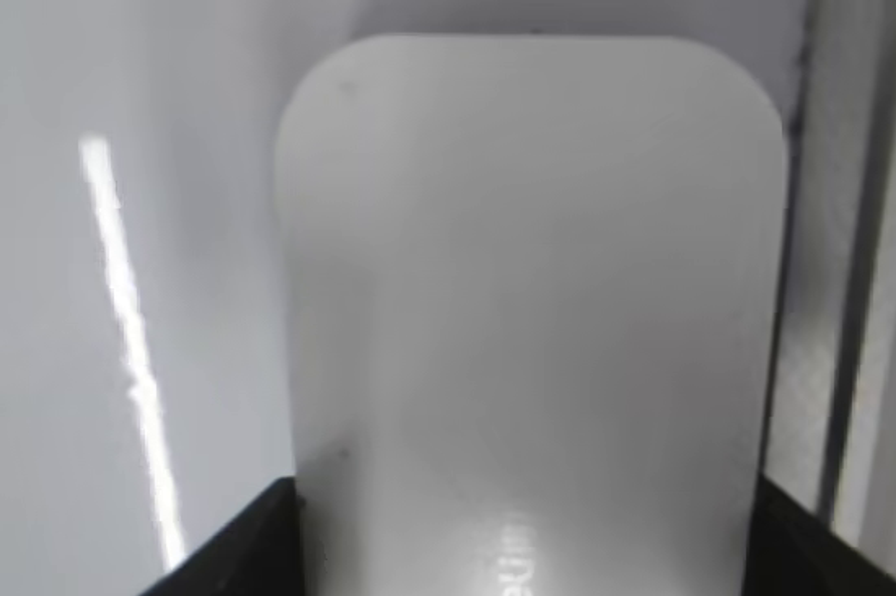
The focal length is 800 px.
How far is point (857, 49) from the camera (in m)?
0.114
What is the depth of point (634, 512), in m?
0.109
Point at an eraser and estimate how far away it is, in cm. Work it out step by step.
Position in the image: (522, 293)
Endpoints: (292, 390), (764, 390)
Apparent size = 764 - 292 = 472 px
Real size ≈ 6.3 cm
Distance from the camera = focal length × real size / apparent size = 800 × 6.3 / 472 = 10.7 cm
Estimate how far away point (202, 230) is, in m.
0.143
